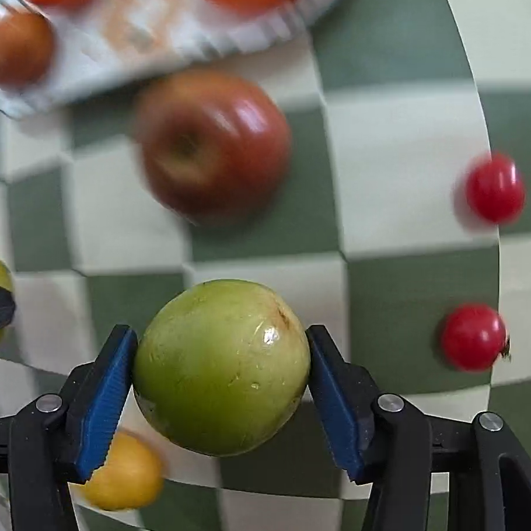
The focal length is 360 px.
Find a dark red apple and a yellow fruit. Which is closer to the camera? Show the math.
Dark red apple: pixel (215, 142), depth ≈ 12.4 cm
Yellow fruit: pixel (128, 482), depth ≈ 17.4 cm
Comparison: 12.4 < 17.4
Answer: dark red apple
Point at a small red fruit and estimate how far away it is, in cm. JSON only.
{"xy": [475, 337], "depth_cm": 12.2}
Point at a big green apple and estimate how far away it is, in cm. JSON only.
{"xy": [222, 360], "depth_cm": 9.1}
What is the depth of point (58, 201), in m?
0.227
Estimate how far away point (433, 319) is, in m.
0.148
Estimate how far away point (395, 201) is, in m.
0.152
